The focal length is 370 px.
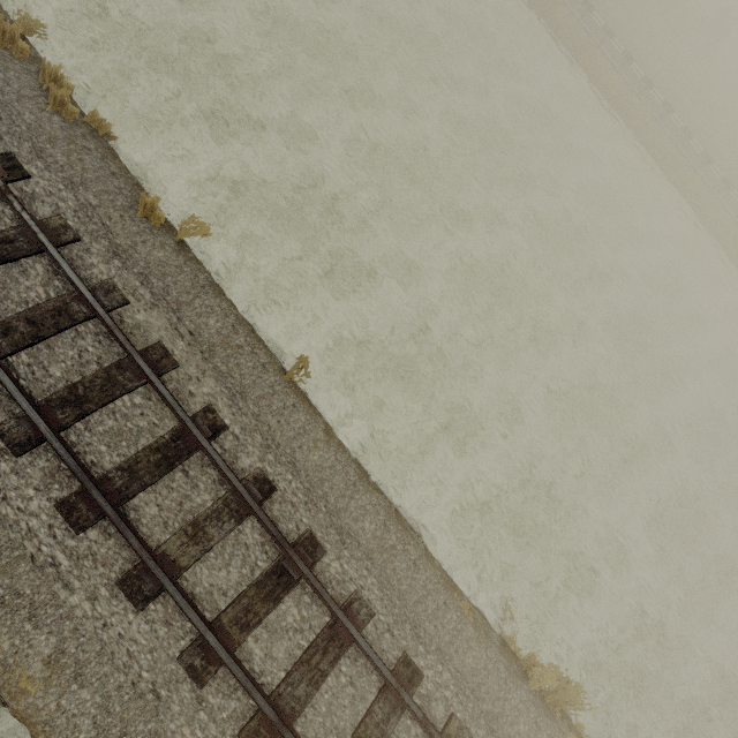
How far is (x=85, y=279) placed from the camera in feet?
21.0

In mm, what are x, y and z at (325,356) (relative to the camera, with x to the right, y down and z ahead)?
(-1091, -306, 9312)

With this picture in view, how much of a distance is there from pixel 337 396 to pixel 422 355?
9.75 feet

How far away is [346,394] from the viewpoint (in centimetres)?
921

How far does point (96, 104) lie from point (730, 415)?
82.3 feet

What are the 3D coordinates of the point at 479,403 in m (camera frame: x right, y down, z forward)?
(3.25, 1.00, 10.89)

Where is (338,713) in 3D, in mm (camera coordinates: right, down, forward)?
(-490, 5524, 5922)

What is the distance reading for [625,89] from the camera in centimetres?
2164

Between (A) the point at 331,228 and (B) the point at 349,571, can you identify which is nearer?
(B) the point at 349,571

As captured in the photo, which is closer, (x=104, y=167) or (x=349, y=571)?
(x=349, y=571)

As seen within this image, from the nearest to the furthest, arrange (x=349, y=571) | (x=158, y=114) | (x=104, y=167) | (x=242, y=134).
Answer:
(x=349, y=571), (x=104, y=167), (x=158, y=114), (x=242, y=134)

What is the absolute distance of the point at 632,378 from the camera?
14281 mm

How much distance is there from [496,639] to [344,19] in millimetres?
20664

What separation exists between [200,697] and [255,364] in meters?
5.20

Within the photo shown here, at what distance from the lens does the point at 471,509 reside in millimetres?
9570

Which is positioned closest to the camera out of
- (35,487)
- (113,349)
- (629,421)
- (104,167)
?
(35,487)

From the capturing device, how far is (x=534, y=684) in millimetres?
7824

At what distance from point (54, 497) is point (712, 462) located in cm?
2025

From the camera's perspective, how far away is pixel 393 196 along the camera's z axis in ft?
40.2

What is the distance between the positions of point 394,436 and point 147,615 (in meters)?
5.91

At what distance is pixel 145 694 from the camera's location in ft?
16.9

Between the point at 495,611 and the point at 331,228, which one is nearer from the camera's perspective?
the point at 495,611

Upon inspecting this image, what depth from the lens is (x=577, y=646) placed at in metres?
9.41
